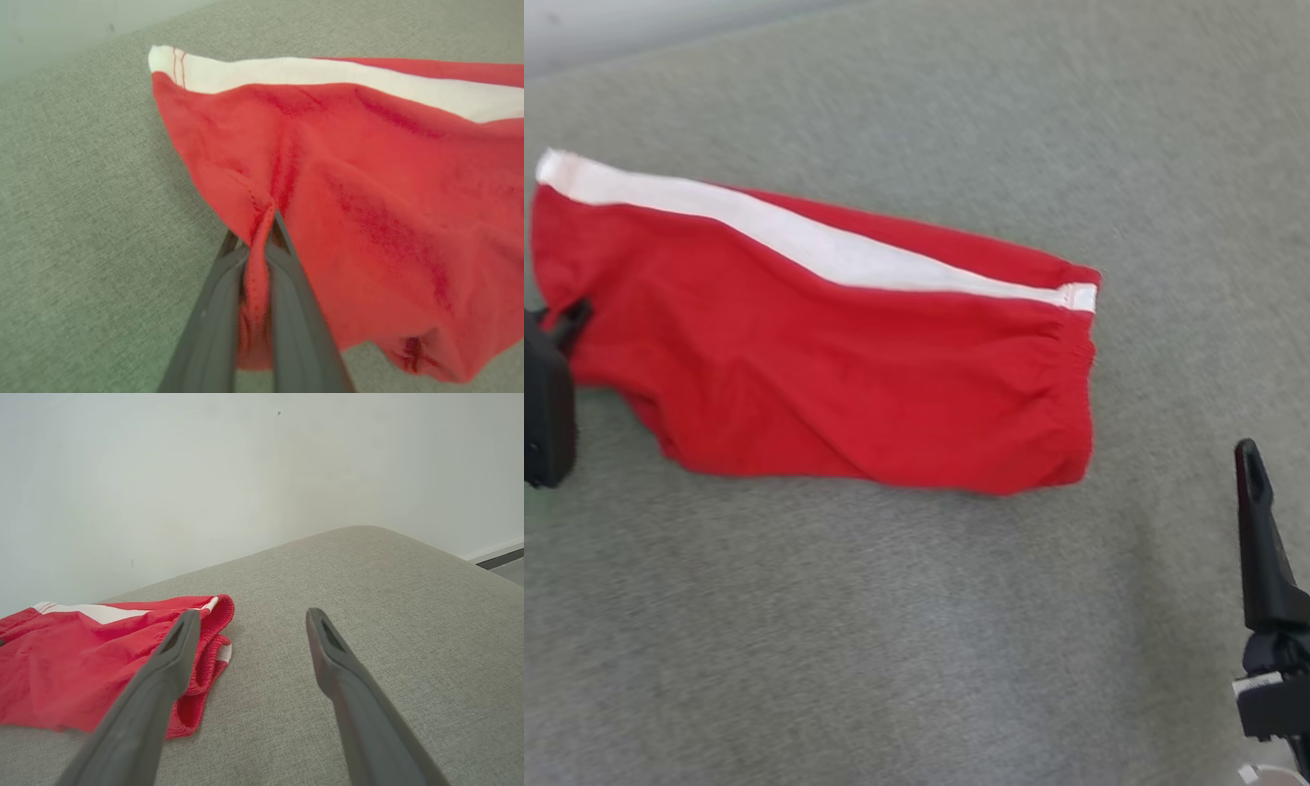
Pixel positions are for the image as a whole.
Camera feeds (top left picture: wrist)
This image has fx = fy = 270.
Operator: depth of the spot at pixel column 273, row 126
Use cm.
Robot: approx. 16.4 cm
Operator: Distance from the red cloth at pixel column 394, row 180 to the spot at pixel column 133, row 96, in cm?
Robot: approx. 16.4 cm
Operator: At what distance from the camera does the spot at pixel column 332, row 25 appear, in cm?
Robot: approx. 22.5 cm
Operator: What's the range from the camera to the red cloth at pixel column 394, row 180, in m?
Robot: approx. 0.159 m
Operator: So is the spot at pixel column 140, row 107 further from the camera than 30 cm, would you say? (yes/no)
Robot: no
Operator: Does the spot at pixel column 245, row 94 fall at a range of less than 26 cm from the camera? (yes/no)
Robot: yes
